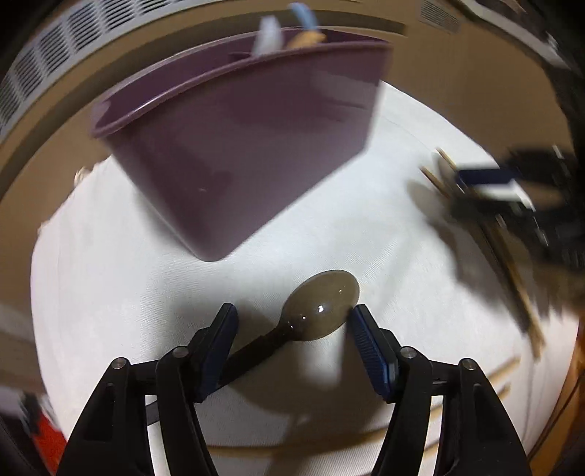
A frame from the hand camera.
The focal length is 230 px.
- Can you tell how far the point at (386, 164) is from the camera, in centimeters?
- around 18.6 cm
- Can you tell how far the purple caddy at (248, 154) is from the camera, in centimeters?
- around 9.3 cm
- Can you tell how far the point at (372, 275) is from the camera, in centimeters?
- around 14.0 cm
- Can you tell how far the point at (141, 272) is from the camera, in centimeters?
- around 14.2 cm
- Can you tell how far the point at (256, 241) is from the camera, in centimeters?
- around 15.2 cm
